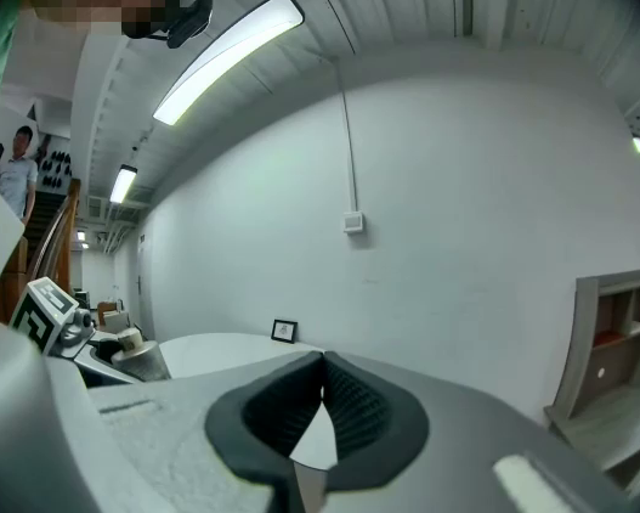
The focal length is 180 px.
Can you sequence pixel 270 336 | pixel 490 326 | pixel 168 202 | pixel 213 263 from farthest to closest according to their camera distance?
pixel 168 202, pixel 213 263, pixel 270 336, pixel 490 326

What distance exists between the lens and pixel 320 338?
87.4cm

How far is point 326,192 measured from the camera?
0.919m

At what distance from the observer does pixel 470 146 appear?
0.604 m

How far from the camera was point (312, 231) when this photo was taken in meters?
0.938

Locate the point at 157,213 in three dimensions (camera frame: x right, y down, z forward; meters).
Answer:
(-2.509, -0.675, 2.262)

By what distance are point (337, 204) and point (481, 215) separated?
64.8 cm

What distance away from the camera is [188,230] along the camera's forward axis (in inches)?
63.52

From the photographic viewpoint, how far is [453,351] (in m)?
0.592

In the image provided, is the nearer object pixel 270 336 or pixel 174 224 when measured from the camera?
pixel 270 336

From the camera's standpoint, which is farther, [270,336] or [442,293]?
[270,336]

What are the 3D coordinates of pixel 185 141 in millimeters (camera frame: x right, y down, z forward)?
(-1569, -1340, 1659)

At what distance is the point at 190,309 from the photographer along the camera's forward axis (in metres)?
1.521

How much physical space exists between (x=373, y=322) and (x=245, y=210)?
105.5 centimetres

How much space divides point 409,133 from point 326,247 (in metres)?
0.701

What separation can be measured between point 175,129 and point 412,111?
220.9 cm

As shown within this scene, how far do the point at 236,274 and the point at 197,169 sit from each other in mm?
1379

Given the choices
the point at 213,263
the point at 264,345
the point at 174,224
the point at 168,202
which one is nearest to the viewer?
the point at 264,345

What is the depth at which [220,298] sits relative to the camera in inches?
50.20

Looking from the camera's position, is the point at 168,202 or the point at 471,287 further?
the point at 168,202

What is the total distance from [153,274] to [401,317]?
316.2 cm

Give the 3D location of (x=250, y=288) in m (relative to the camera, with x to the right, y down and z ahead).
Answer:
(-0.443, 0.205, 1.123)

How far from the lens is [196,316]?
1.454m
